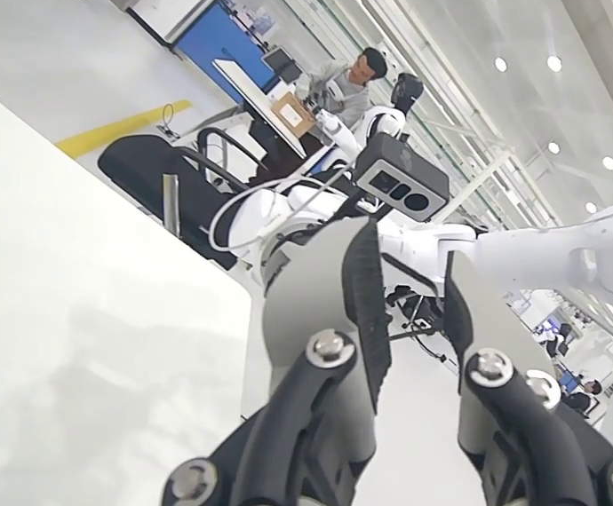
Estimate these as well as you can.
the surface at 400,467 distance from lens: 233.3 cm
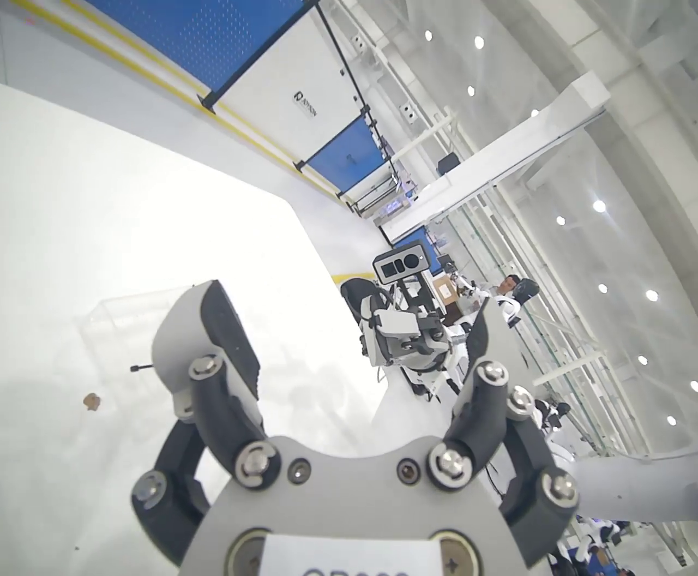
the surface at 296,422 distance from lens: 36.0 cm
